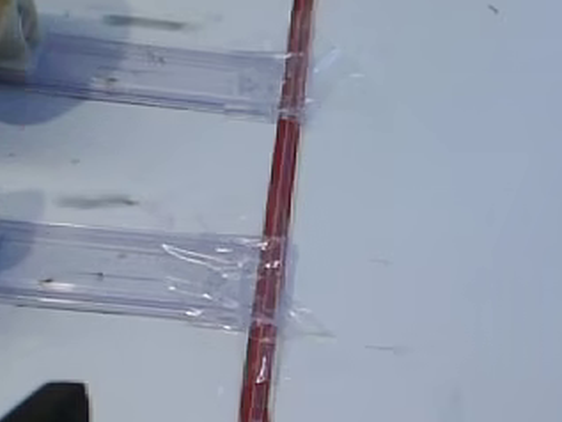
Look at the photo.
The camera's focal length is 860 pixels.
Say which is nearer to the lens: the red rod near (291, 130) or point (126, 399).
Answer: Point (126, 399)
